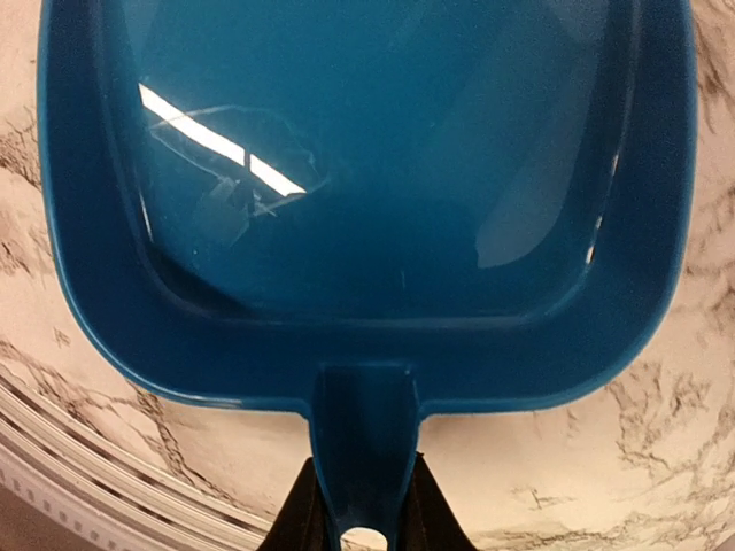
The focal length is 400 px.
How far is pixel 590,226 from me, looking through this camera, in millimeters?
79

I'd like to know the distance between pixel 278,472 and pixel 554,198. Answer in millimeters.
108

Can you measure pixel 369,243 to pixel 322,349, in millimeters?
23

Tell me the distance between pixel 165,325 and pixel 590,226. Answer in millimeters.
96

